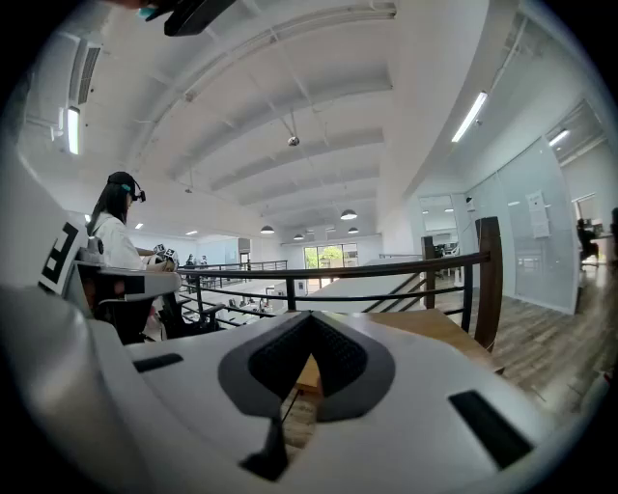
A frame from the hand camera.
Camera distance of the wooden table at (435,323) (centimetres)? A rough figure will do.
52

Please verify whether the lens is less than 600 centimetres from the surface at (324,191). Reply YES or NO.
YES

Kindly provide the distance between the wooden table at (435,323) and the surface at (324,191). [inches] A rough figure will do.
200

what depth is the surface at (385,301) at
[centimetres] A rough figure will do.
217

